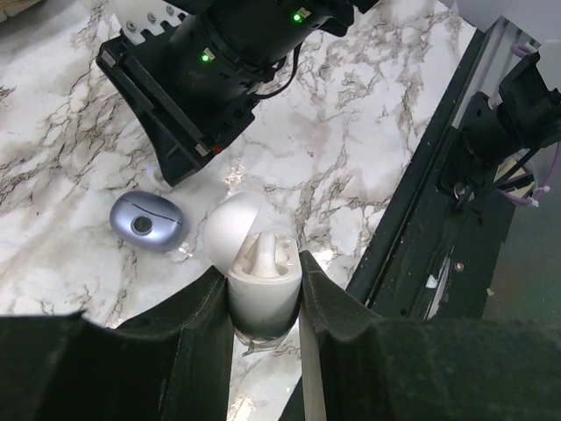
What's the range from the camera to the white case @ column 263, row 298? ~10.3 cm
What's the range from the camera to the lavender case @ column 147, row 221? ~29.1 cm
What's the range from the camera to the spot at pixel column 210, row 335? ~8.1 cm
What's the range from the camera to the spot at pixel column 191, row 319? ~7.7 cm
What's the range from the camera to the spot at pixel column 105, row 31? ~37.3 cm
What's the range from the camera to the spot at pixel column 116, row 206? ~29.0 cm
